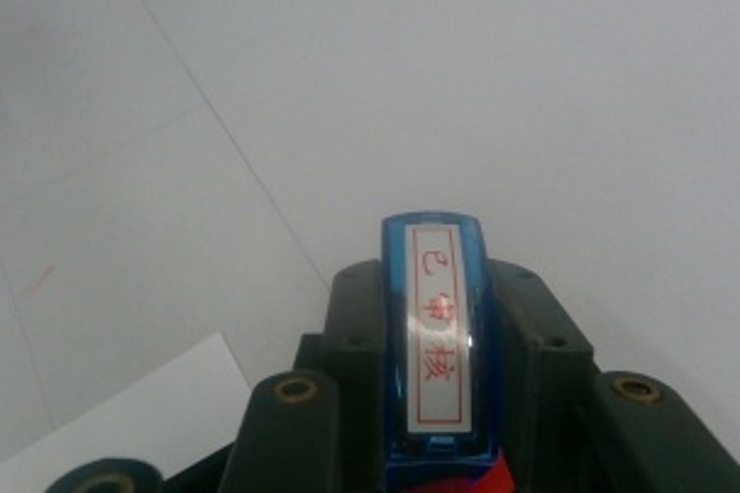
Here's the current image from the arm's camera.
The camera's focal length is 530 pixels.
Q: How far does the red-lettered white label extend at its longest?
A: The actual length of the red-lettered white label is close to 1.4 in.
